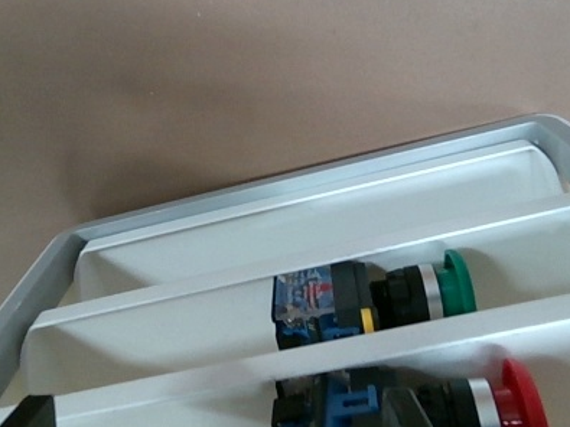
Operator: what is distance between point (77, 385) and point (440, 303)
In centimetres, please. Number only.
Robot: 16.2
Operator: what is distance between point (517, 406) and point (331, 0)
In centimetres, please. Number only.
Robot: 20.0
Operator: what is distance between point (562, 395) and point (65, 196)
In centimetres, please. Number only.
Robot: 27.2
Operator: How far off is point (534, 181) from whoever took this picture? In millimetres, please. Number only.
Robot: 274
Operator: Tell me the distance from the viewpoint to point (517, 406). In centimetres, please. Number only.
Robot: 15.4
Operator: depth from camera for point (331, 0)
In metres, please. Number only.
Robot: 0.272
